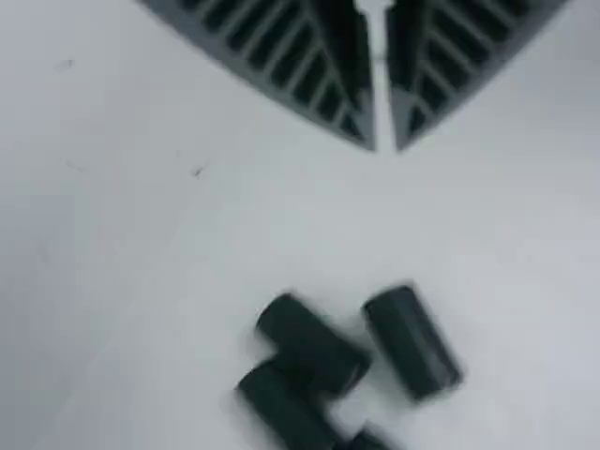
| lens-to-pixel (165, 201) distance | 10.8 inches. |
| spatial distance pixel (165, 201) to pixel (145, 156) | 1.2 inches. |
| pixel (105, 194) camera range | 10.7 inches. |
| estimated depth of pixel (82, 193) | 10.6 inches. |
| pixel (116, 118) distance from lens | 10.5 inches. |
| distance camera to pixel (145, 156) | 10.6 inches. |
| est. distance pixel (153, 61) to pixel (82, 193) | 3.7 inches. |
